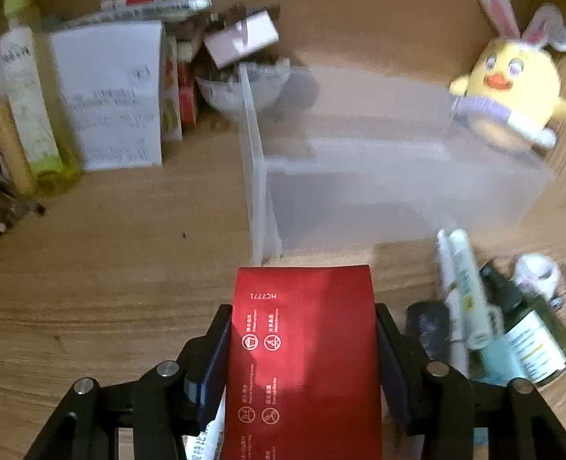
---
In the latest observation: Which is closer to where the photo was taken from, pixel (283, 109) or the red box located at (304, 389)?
The red box located at (304, 389)
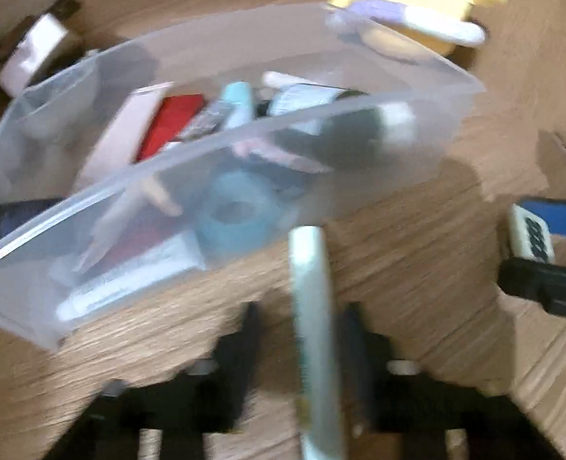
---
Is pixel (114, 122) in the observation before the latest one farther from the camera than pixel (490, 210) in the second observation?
Yep
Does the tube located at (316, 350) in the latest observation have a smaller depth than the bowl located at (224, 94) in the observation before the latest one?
Yep
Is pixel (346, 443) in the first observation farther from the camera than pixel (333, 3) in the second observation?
Nope
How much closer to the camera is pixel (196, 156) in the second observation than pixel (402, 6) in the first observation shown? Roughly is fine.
22 cm
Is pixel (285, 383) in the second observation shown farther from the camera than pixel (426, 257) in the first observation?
Nope
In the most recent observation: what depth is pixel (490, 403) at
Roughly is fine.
5 cm
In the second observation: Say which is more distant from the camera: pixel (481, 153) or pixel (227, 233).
Pixel (481, 153)
